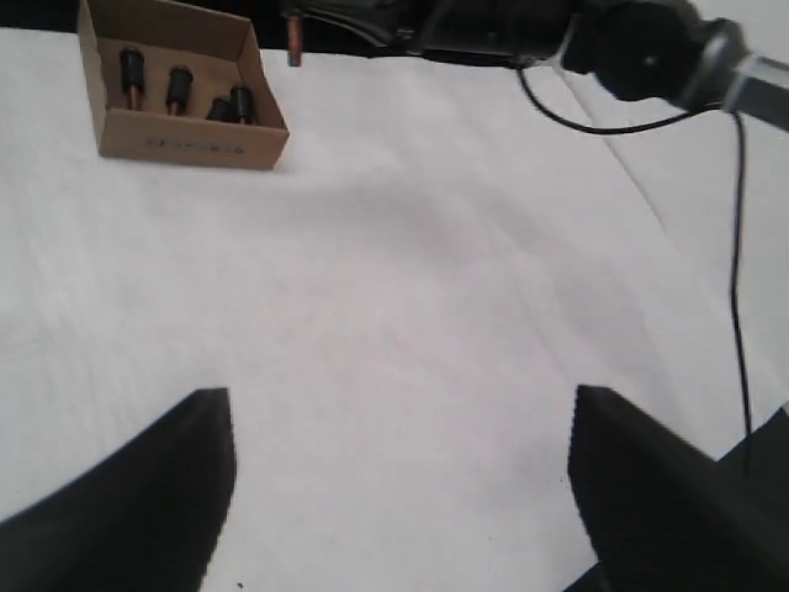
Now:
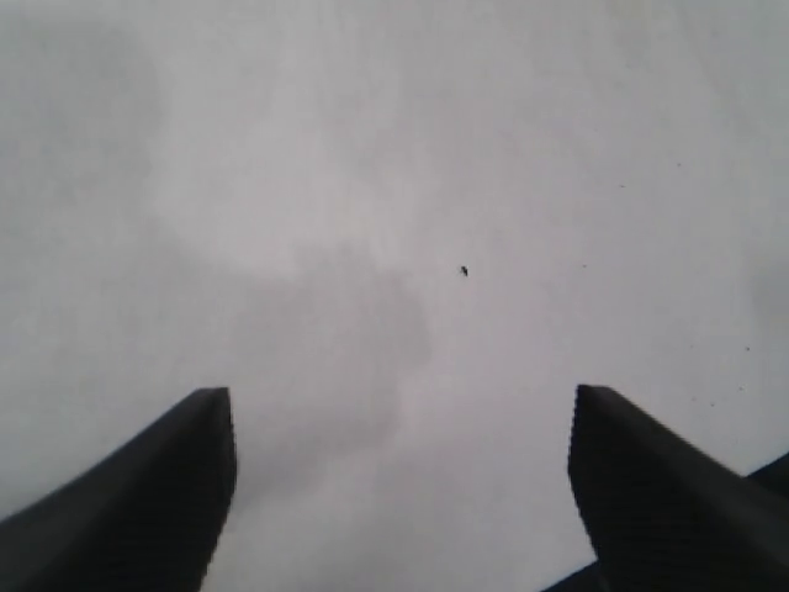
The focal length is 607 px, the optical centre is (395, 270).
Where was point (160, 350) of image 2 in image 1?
out of view
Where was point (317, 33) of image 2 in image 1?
hidden
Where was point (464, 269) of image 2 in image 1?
[242, 584]
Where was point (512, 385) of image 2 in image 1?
out of view
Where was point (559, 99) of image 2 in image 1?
[298, 441]
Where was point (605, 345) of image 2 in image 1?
out of view
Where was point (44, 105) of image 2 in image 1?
out of view
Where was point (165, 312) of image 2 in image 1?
out of view
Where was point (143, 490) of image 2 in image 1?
on the gripper
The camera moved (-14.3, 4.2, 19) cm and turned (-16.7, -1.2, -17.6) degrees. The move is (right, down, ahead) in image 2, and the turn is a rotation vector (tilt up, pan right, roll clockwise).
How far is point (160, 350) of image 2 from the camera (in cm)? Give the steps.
In image 1: out of view, so can't triangulate
Depth ~ 15.3 cm
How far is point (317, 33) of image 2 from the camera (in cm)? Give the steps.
In image 1: hidden, so can't triangulate
Depth ~ 19.9 cm
